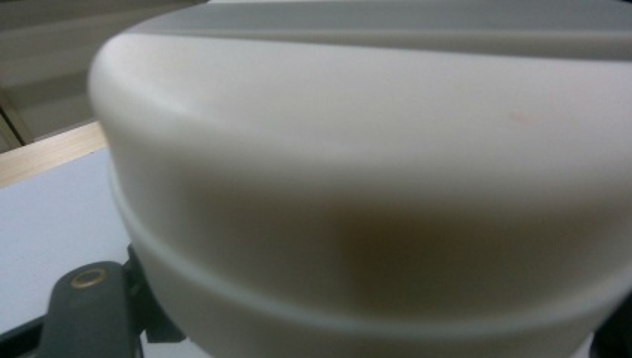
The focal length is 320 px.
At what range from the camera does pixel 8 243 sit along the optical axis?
166 millimetres

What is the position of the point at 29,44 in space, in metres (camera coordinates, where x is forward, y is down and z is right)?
(1.026, -0.432, -0.916)

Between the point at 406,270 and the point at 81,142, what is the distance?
333mm

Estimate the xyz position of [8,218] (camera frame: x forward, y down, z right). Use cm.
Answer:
(18.1, 2.2, -17.4)

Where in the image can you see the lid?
[373,187]

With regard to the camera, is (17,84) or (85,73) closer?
(17,84)

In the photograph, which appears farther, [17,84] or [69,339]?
[17,84]

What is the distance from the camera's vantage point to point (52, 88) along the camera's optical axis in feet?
3.67

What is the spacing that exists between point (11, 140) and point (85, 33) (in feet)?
1.45

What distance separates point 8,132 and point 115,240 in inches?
51.18

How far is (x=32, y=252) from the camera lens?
16.1 centimetres

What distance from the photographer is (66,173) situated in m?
0.21

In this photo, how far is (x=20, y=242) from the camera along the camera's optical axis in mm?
167

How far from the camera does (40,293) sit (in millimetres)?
143

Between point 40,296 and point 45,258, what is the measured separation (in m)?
0.02

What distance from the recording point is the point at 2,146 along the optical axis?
107.3cm

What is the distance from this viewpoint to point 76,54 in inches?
44.56

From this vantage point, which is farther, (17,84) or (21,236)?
(17,84)
